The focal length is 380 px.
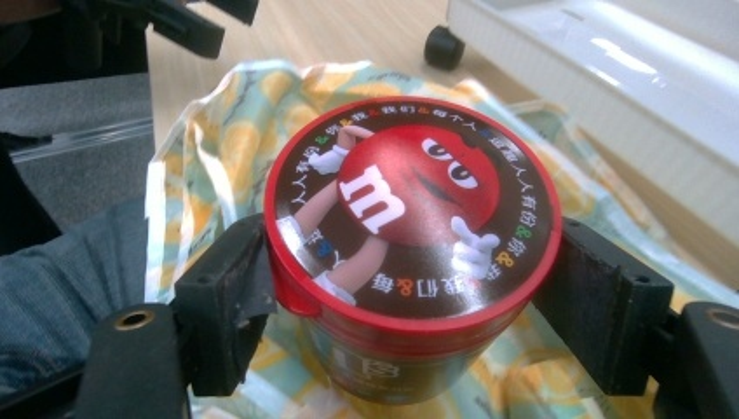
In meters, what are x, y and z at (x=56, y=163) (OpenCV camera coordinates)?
(-0.967, -0.147, 1.165)

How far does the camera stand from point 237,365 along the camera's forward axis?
7.3 cm

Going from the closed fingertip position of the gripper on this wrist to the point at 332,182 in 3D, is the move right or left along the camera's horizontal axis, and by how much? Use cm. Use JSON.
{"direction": "left", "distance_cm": 1.7}

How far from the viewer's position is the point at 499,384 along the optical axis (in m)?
0.170

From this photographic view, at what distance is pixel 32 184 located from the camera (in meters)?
1.109

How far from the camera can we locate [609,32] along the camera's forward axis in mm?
348

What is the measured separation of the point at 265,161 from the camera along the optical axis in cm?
21.8

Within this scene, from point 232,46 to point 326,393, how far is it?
35.7 cm

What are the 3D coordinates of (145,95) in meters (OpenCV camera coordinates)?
(-0.827, -0.429, 1.397)

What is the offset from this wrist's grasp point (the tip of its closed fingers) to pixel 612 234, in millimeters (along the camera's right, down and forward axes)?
(101, 3, 56)

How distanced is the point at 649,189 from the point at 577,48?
0.168 m

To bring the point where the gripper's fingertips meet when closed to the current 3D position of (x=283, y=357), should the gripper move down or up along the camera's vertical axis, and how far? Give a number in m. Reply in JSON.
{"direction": "down", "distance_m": 0.054}

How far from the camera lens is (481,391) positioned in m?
0.168

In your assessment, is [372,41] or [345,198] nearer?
[345,198]

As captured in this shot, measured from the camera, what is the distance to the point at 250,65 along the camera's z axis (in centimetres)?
23.5

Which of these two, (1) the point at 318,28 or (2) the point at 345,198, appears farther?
(1) the point at 318,28

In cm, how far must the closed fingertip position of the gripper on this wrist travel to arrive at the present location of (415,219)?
3.3

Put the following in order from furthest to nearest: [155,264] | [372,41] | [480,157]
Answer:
[372,41], [155,264], [480,157]

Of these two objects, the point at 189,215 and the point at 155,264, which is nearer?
the point at 155,264

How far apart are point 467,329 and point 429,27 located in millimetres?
430

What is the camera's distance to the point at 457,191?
85mm

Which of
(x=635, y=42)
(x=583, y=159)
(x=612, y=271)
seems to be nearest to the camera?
(x=612, y=271)

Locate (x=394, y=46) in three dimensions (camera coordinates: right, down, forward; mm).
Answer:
(28, -173, 397)

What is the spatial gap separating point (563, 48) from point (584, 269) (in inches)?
12.68

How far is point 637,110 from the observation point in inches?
8.19

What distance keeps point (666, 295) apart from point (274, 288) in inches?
2.95

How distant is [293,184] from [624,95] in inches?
8.31
